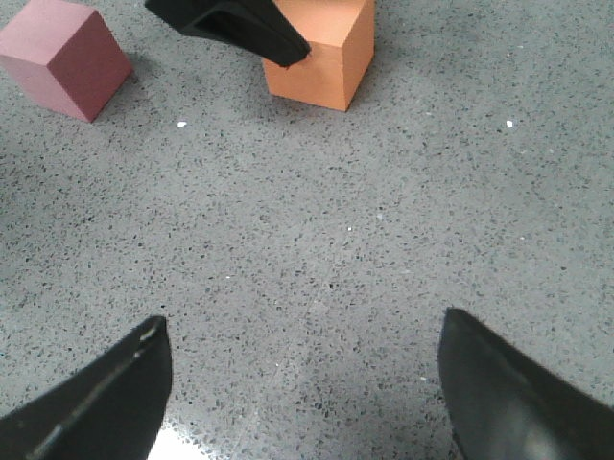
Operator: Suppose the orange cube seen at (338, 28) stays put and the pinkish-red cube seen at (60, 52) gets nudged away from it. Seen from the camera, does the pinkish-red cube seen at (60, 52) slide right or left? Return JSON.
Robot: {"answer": "left"}
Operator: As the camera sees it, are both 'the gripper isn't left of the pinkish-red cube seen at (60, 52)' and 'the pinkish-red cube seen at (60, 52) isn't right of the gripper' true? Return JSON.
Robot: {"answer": "yes"}
